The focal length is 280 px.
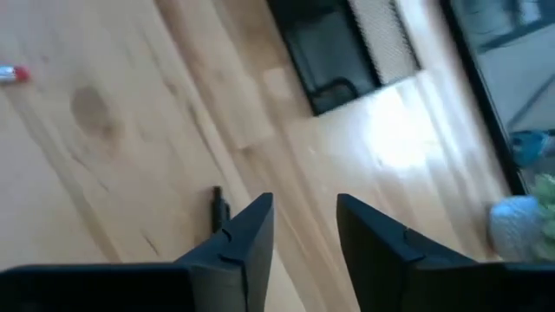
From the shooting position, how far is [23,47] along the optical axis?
0.149 meters

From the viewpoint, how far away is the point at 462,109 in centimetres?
40.9

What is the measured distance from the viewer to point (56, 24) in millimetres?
158

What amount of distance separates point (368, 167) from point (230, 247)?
240 mm

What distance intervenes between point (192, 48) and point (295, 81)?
0.089m

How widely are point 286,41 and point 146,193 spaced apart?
0.553 ft

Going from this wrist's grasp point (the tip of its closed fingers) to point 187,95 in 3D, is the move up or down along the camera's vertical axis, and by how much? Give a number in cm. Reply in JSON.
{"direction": "up", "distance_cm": 6.1}

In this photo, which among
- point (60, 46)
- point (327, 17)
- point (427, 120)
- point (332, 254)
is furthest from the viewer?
point (427, 120)

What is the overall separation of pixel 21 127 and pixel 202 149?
0.310 ft

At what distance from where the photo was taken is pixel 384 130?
1.000 ft

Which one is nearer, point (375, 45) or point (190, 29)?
point (190, 29)

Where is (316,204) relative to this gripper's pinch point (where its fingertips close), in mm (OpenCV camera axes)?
(18, 22, 132)

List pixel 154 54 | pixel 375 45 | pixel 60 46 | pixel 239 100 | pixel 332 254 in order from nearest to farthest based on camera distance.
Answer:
pixel 60 46 < pixel 154 54 < pixel 239 100 < pixel 332 254 < pixel 375 45

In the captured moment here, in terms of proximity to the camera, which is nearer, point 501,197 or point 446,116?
point 446,116

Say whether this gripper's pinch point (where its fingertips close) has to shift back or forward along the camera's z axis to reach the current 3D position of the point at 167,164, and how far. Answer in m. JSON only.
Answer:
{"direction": "forward", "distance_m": 0.071}

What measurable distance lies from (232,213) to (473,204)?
36.1 centimetres

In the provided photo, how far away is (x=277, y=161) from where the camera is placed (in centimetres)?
22.5

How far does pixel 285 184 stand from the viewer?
0.227m

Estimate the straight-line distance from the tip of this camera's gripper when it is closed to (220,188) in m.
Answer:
0.100

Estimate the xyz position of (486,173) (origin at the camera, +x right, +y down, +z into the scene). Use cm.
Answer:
(30.9, 2.6, 42.5)

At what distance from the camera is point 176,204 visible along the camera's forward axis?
17.9 centimetres

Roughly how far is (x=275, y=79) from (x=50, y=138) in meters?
0.156

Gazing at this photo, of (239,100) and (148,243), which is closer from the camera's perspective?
(148,243)

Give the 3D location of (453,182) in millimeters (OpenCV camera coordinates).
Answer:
(226, 34, 371)

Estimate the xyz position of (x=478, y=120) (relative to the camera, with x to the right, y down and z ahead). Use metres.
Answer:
(0.302, -0.057, 0.433)

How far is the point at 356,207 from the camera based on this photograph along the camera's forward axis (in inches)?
3.58

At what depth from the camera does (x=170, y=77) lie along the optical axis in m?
0.188
